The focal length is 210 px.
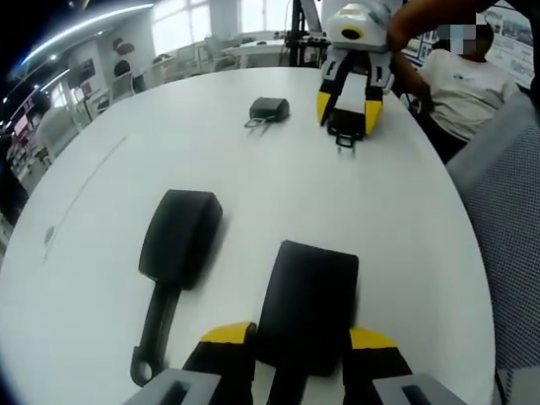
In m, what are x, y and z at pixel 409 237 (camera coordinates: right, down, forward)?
(0.120, 0.028, 0.149)

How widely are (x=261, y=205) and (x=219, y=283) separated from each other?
0.078m

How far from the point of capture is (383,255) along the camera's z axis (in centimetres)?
14.2

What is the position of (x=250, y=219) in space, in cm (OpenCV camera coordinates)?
(-1.6, 1.4, 17.7)

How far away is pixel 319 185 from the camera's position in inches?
7.77

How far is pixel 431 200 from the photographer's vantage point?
0.576 feet

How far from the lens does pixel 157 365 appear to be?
0.096 metres

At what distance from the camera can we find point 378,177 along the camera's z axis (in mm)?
201

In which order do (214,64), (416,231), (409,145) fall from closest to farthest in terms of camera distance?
(416,231)
(409,145)
(214,64)

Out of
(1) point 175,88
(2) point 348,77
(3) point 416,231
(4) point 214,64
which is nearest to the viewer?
(3) point 416,231

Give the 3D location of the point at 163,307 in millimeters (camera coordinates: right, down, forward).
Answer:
(-81, 73, 124)

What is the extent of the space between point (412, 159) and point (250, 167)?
0.207 meters

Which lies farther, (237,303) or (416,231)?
(416,231)

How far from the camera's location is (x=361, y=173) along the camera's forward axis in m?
0.206

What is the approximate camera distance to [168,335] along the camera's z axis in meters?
0.115

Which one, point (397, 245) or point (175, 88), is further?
point (175, 88)

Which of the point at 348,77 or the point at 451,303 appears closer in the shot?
the point at 451,303

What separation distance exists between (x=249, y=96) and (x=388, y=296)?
418 millimetres

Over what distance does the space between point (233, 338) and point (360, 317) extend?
85 mm

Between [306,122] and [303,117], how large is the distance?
0.69 inches

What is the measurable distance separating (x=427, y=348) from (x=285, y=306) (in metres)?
0.111

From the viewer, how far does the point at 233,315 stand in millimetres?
124

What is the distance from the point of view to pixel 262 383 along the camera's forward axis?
91 millimetres
